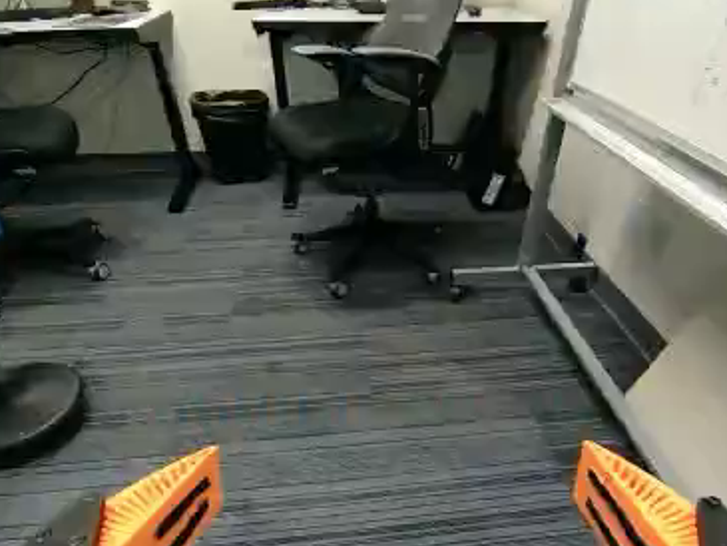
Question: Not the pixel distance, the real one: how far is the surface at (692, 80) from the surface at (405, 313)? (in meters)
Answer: 1.01 m

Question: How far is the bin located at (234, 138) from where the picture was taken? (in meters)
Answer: 2.63 m

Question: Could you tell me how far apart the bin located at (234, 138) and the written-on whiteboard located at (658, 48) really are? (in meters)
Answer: 2.08 m

